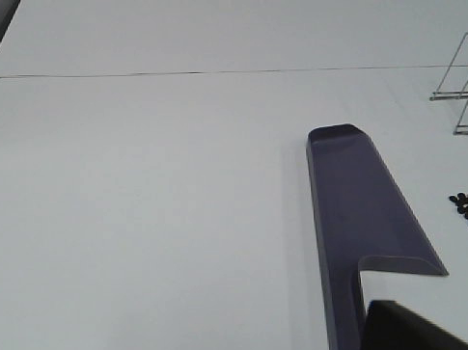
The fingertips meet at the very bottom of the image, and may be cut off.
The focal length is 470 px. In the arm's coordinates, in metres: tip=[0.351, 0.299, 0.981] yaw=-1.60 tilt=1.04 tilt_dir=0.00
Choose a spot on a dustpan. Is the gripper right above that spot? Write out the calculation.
Dustpan: pixel (360, 203)
Spot straight below the gripper: below the picture
Error right in the picture ≈ 0.191 m
Error up in the picture ≈ 0.262 m
Picture right, in the arm's axes = (cos(yaw), sin(yaw)) = (cos(-1.60), sin(-1.60)) = (-0.029, -1.000)
Picture up, in the arm's axes = (-sin(yaw), cos(yaw)) = (1.000, -0.029)
Move = error right × picture right + error up × picture up = 0.191 × (-0.029, -1.000) + 0.262 × (1.000, -0.029) = (0.256, -0.199) m
Goal = tip + move = (0.351, 0.299) + (0.256, -0.199) = (0.607, 0.100) m
Length of the move = √(0.256² + (-0.199)²) = 0.324 m
Lined up (within 0.02 m)? 0.324 ≥ 0.02, so no
